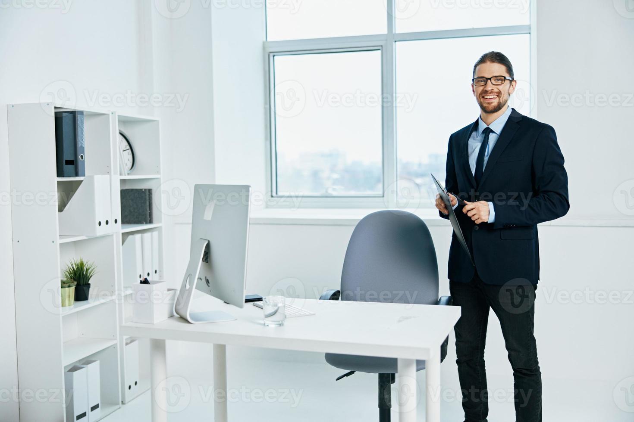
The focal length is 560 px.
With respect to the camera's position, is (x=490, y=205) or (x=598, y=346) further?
(x=598, y=346)

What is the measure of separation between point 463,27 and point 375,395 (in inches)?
99.2

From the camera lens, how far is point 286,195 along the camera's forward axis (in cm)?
435

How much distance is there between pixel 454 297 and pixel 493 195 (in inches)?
20.3

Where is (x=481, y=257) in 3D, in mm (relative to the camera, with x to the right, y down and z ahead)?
(720, 204, 2445)

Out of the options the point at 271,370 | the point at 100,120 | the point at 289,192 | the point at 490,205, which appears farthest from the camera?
the point at 289,192

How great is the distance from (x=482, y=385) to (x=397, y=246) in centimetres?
75

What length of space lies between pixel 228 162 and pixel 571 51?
229 centimetres

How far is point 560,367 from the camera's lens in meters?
3.34

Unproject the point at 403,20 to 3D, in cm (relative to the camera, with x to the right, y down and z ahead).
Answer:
(62, -137, 402)

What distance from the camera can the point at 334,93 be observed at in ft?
13.8

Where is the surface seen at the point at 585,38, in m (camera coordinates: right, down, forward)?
(1.55, -0.99, 3.23)

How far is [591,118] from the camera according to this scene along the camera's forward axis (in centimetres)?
323

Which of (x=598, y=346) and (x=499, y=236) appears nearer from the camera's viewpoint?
(x=499, y=236)

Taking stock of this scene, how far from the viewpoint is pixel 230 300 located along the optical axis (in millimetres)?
1979

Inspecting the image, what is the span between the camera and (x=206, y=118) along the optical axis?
3.81m

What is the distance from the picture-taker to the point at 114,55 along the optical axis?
3.44 meters

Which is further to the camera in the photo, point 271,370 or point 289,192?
point 289,192

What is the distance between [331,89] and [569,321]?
228 centimetres

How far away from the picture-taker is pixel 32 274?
8.67 ft

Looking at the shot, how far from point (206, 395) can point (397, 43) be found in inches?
107

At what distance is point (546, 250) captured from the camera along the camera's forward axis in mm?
3332

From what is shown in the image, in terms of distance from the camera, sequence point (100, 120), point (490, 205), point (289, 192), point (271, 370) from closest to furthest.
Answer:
point (490, 205), point (100, 120), point (271, 370), point (289, 192)
